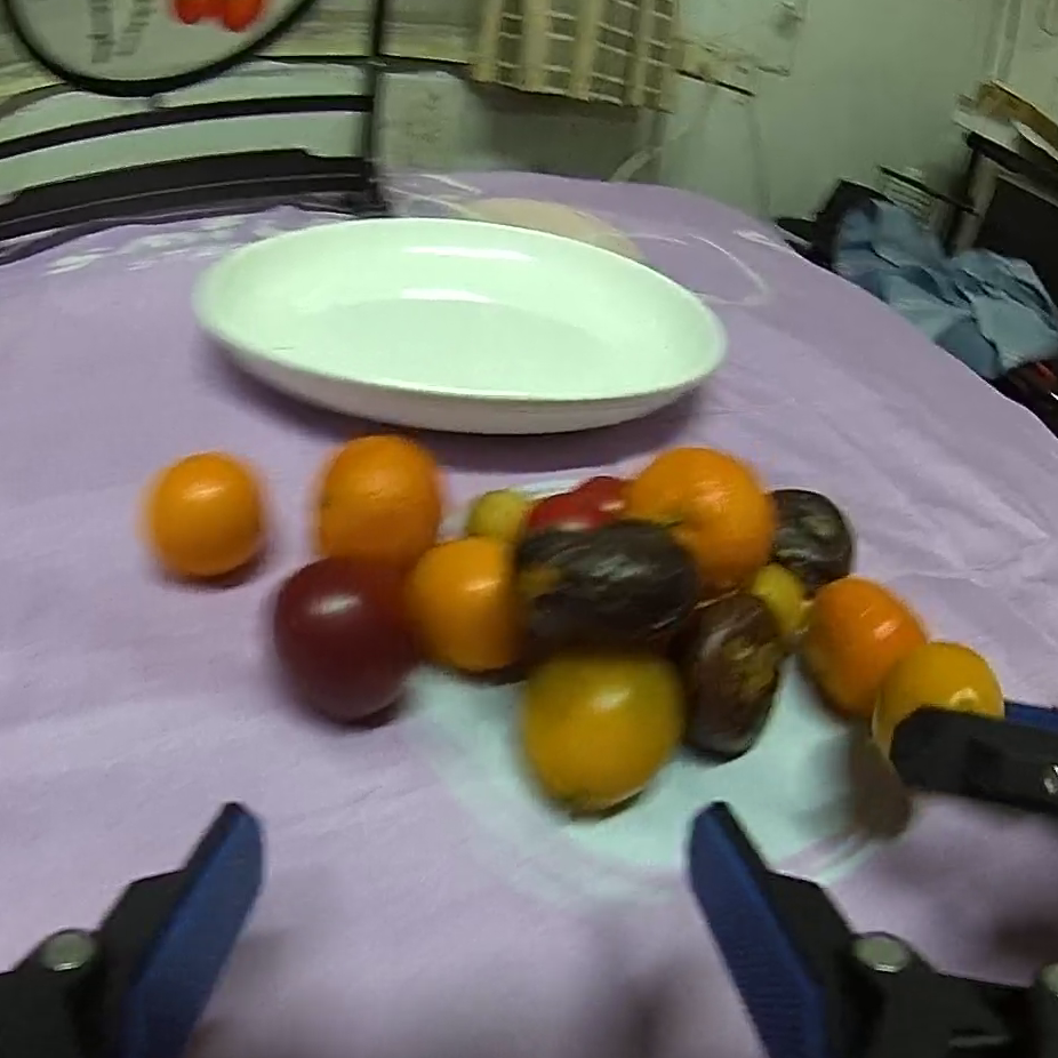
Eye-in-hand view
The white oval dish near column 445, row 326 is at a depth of 34.3 centimetres.
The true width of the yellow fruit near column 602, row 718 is 3.8 centimetres.
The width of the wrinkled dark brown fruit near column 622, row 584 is 2.6 centimetres.
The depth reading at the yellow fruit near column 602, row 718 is 14.9 centimetres.
